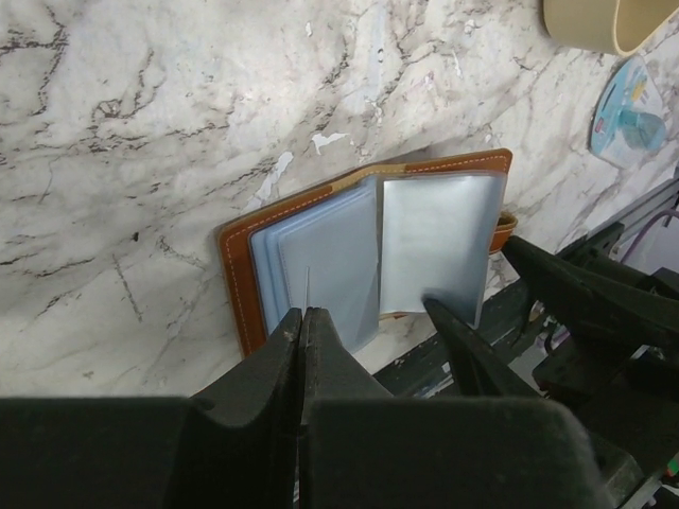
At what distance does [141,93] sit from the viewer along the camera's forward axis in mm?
139

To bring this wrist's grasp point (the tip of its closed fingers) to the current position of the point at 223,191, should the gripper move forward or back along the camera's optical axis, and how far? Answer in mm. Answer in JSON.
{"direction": "forward", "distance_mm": 25}

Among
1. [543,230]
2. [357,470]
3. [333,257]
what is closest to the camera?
[357,470]

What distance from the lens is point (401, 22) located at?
196 millimetres

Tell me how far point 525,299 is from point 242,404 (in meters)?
0.429

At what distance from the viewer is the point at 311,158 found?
0.195m

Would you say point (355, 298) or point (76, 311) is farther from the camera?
point (355, 298)

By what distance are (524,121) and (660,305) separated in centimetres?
13.9

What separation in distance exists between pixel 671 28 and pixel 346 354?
0.463 meters

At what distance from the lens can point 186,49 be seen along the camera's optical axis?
0.466 ft

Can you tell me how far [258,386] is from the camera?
0.082 meters

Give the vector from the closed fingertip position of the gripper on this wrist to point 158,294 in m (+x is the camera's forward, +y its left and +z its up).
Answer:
(0.026, 0.058, 0.005)

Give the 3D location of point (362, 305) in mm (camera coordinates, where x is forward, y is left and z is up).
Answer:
(242, -12, -27)

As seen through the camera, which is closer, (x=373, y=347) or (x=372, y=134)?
(x=372, y=134)

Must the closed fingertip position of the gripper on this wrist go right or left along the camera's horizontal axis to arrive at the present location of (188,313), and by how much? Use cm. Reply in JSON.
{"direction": "left", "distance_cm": 5.1}

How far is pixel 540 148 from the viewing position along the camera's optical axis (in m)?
0.336

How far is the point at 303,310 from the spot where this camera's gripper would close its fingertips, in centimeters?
7.1

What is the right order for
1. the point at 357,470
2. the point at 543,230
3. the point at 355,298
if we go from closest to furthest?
the point at 357,470 → the point at 355,298 → the point at 543,230

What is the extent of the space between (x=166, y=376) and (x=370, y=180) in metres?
0.127

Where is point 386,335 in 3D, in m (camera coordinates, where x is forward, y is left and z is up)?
(0.306, -0.031, -0.054)

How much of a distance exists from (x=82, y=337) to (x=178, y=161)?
0.236ft

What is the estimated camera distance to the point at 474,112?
26.0 centimetres

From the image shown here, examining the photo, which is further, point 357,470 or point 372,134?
point 372,134

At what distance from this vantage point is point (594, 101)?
1.186 feet

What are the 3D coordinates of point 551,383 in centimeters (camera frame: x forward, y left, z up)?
(26.6, -12.2, -7.4)

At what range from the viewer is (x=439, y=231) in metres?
0.230

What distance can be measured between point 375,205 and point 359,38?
0.072 metres
